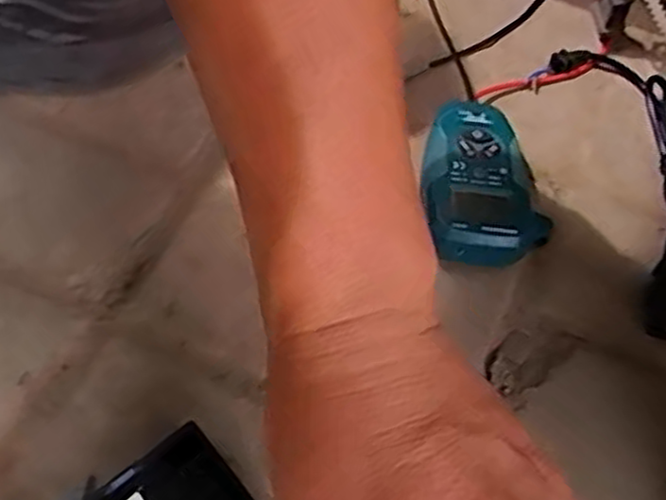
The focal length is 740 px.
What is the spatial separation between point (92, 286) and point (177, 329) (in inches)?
2.22

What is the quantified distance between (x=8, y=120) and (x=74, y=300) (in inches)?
5.27

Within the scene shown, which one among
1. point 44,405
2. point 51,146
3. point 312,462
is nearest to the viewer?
point 312,462

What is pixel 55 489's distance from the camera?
0.346 metres

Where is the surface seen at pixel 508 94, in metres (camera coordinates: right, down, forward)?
(0.117, -0.104, 0.506)

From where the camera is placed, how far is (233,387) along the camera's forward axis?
381mm

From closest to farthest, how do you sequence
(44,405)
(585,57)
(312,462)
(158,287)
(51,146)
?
1. (312,462)
2. (44,405)
3. (158,287)
4. (51,146)
5. (585,57)

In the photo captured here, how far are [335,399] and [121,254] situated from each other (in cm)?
24.7

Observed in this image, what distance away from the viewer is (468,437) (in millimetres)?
206

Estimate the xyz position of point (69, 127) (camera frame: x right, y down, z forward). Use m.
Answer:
(-0.167, -0.078, 0.457)

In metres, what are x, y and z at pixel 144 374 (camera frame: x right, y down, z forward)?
(-0.099, 0.065, 0.379)

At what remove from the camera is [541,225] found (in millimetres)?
415

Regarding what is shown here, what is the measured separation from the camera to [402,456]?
0.197 metres

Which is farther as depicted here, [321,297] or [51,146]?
[51,146]

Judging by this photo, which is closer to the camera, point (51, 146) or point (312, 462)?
point (312, 462)

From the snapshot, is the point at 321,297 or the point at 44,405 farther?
the point at 44,405

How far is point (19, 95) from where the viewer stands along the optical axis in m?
0.453

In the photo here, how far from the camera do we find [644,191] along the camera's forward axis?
1.521ft

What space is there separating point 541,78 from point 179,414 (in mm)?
326

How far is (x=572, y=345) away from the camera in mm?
415

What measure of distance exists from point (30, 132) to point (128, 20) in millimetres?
93

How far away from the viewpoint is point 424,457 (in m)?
0.197

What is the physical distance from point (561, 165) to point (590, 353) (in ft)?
0.408
